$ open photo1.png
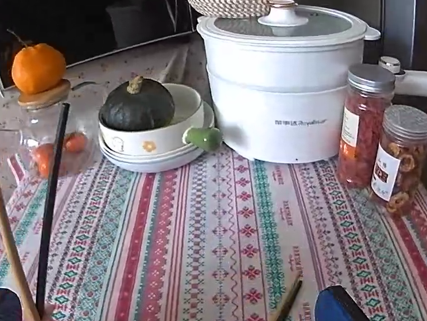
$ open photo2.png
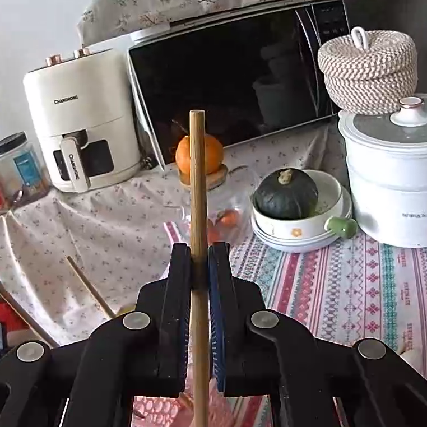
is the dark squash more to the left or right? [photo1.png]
left
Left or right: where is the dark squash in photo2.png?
right
